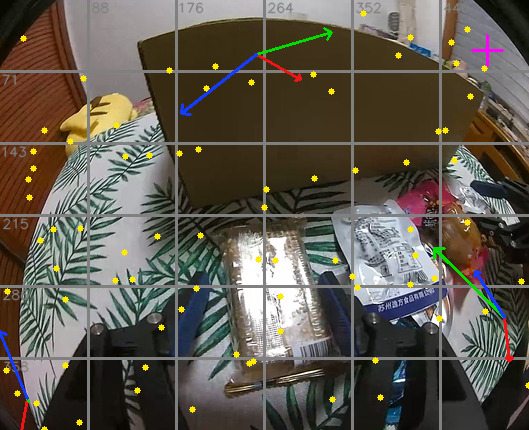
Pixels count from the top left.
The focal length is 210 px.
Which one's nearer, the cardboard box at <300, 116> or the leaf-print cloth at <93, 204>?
The cardboard box is closest.
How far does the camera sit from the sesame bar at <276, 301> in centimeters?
The camera is 9.7cm from the sesame bar at <276, 301>.
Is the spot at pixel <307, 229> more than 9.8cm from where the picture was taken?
Yes.
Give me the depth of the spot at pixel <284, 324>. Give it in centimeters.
I'd say 8.9cm.
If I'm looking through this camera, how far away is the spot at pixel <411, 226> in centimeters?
That's 12.3cm.
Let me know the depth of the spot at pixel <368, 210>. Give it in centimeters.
The camera is 14.2cm from the spot at pixel <368, 210>.
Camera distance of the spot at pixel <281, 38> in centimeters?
I'd estimate 7.0cm.
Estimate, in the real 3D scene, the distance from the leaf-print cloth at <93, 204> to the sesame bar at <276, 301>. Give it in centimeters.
Looks like 19.6cm.
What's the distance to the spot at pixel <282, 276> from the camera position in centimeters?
I'd say 10.5cm.
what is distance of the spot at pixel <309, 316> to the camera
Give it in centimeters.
Its depth is about 9.3cm.
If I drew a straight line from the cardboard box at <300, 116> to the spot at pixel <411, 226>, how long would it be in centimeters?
Straight line: 10.5cm.
